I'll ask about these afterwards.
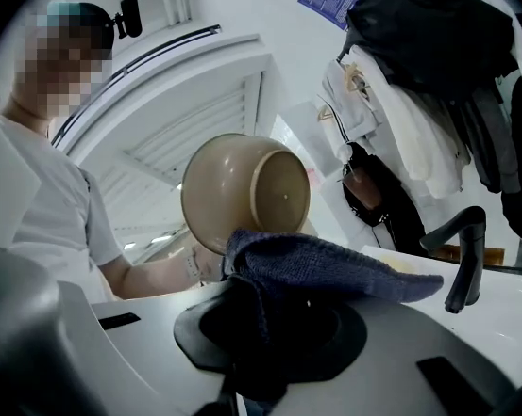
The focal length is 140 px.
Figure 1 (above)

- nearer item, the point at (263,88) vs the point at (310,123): point at (310,123)
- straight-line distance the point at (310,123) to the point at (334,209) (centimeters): 72
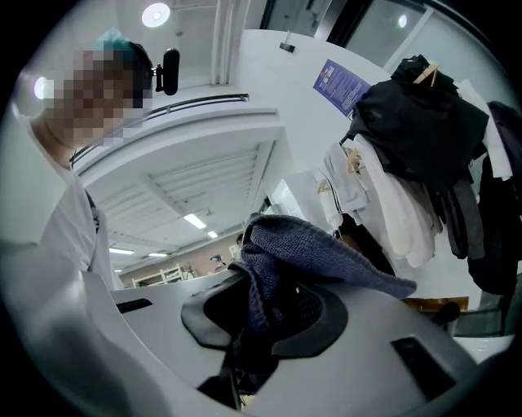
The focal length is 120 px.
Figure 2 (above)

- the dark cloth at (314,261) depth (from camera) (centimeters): 8
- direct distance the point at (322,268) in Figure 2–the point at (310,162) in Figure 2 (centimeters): 134
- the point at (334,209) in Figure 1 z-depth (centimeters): 94
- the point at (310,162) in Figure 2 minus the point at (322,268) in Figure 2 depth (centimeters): 116
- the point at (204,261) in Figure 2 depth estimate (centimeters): 485
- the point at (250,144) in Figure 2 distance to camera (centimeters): 184
